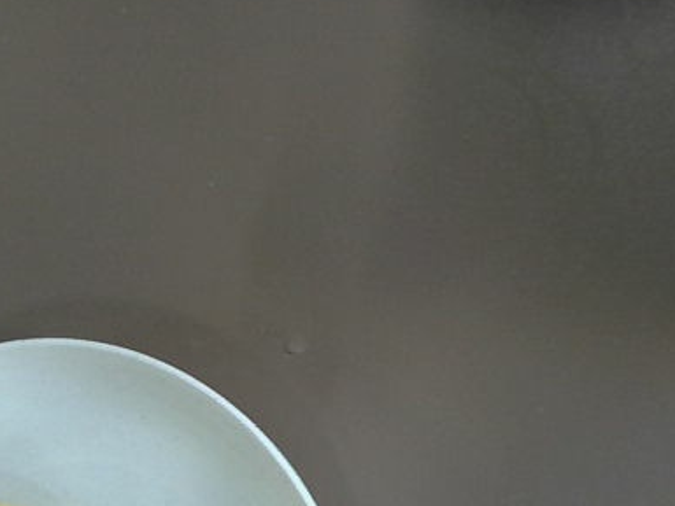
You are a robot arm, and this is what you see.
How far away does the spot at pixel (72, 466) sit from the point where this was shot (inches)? Depth: 10.8 inches.
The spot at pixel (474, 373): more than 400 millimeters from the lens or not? no
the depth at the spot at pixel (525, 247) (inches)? Depth: 10.0 inches.
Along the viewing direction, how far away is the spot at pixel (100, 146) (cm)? About 29.3 centimeters from the camera.
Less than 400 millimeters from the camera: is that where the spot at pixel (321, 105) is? yes
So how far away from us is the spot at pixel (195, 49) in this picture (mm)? I'd say 288 millimeters.
